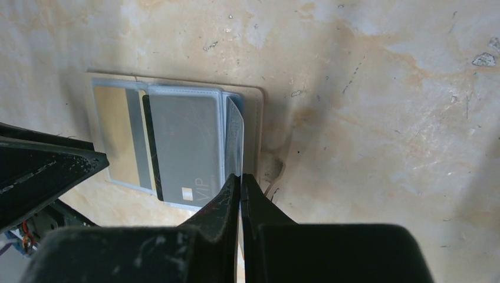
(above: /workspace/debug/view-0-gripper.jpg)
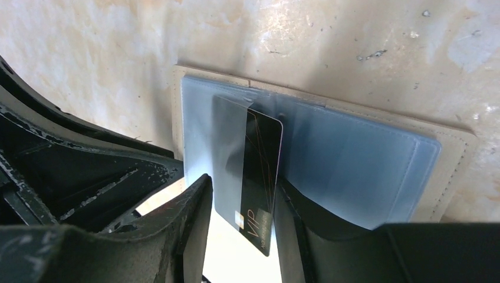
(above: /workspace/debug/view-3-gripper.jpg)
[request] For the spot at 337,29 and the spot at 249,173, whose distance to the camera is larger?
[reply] The spot at 249,173.
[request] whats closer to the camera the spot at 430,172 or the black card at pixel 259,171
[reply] The spot at 430,172.
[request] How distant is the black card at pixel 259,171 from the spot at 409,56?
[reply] 8.3 cm.
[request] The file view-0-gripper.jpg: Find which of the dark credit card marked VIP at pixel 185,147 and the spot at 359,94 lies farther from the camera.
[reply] The dark credit card marked VIP at pixel 185,147.
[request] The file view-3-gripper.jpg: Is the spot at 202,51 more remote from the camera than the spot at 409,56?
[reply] Yes.
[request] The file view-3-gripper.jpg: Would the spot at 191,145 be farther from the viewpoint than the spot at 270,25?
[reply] Yes.
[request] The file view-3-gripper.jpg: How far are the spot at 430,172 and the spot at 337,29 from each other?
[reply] 7.3 cm.
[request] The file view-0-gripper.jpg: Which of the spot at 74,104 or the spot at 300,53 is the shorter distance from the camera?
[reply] The spot at 300,53.
